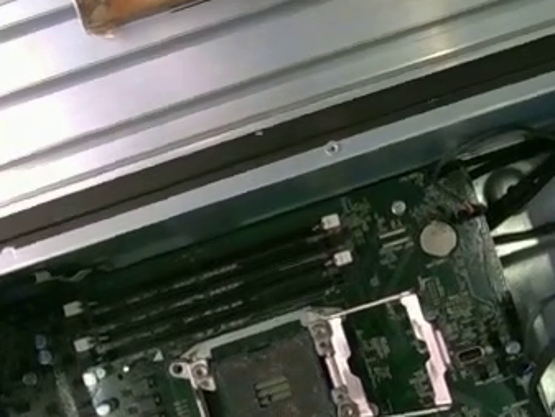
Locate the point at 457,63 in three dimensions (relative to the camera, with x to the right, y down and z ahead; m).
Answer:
(0.060, -0.048, 0.223)

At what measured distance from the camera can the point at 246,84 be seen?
15.98 inches

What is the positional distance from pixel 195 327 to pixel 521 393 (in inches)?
7.33

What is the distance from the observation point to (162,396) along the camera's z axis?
0.36 meters

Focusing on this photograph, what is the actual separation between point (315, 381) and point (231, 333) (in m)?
0.05

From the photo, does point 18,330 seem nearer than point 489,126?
No

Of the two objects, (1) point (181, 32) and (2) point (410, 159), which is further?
(1) point (181, 32)

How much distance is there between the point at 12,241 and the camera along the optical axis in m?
0.22

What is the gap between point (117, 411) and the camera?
1.173 ft

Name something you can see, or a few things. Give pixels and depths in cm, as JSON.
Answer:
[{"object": "empty socket", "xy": [267, 388], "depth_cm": 35.5}]

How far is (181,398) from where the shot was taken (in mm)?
358

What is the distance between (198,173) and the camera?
0.730 ft

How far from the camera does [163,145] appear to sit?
0.40 metres

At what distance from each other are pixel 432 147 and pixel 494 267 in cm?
8.6

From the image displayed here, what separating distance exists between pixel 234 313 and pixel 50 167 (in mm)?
146

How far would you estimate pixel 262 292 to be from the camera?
36.3 centimetres

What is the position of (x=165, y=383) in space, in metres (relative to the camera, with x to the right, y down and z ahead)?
(-0.063, 0.098, 0.359)

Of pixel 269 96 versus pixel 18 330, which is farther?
pixel 269 96
